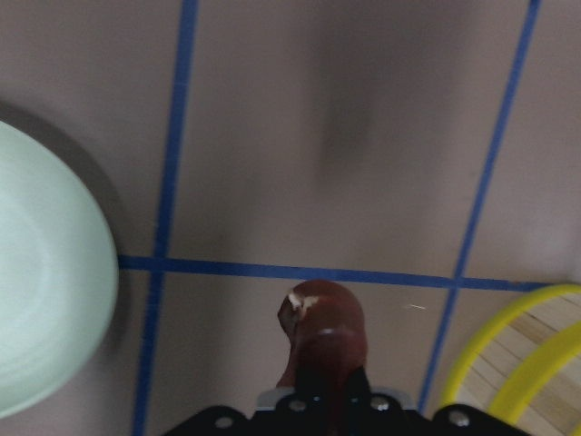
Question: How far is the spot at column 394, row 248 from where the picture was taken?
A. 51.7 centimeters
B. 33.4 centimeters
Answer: B

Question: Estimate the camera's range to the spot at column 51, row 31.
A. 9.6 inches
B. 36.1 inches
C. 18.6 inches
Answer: A

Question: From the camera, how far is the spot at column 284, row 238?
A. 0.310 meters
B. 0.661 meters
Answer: A

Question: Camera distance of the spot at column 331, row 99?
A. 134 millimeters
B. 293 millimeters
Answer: B

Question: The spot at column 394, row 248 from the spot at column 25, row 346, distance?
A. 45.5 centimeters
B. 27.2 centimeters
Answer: B

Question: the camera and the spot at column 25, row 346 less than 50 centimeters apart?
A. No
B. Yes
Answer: B

